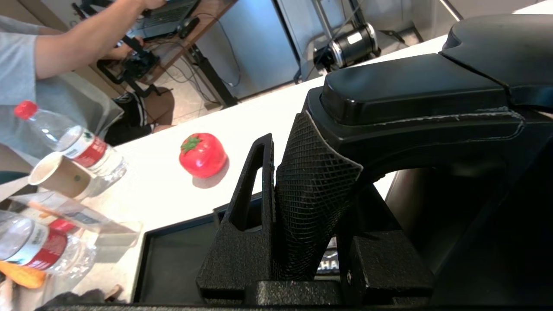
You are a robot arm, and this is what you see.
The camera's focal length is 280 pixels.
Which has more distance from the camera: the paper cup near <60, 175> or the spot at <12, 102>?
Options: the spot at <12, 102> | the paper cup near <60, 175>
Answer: the spot at <12, 102>
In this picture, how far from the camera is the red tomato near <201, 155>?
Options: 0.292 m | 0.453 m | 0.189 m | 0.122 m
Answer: 0.453 m
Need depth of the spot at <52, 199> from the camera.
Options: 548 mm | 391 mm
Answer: 391 mm
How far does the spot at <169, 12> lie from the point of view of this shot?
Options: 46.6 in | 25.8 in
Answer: 46.6 in
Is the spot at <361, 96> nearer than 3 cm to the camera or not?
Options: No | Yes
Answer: No
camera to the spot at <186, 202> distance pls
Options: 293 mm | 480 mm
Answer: 480 mm
